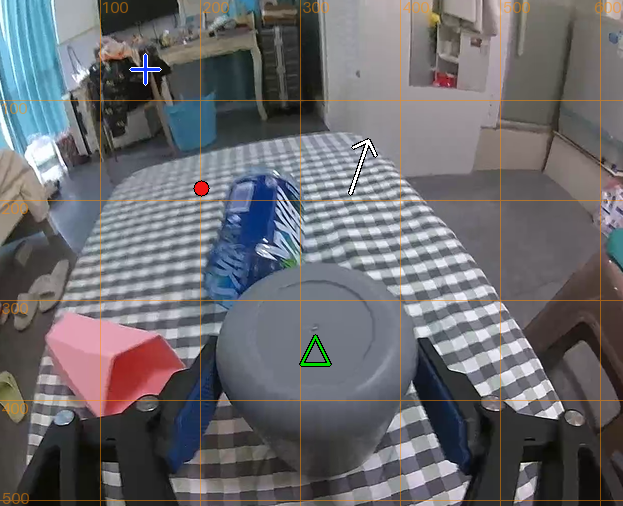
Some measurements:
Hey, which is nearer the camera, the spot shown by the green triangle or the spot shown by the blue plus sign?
The spot shown by the green triangle.

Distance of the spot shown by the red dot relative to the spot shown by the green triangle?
About 33.7 cm apart.

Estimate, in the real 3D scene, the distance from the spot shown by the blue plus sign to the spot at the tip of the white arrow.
Just about 128.2 cm.

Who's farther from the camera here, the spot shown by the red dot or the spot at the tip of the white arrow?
Looks like the spot at the tip of the white arrow.

